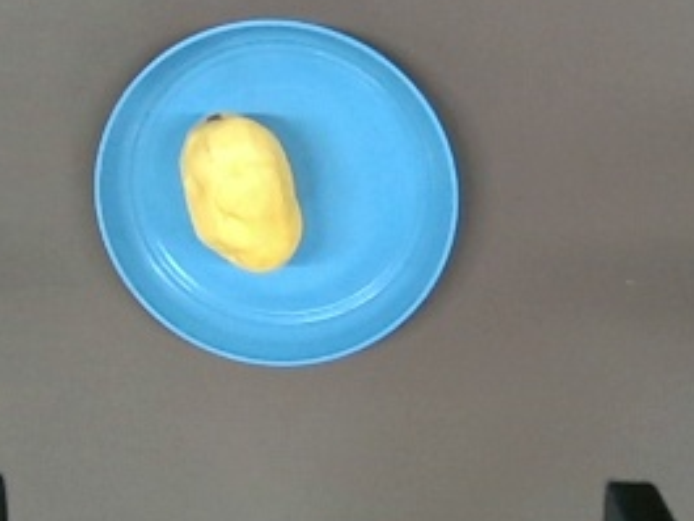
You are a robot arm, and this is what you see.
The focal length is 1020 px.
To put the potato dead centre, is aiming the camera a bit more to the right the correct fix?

No

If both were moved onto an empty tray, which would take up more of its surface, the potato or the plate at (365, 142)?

The plate

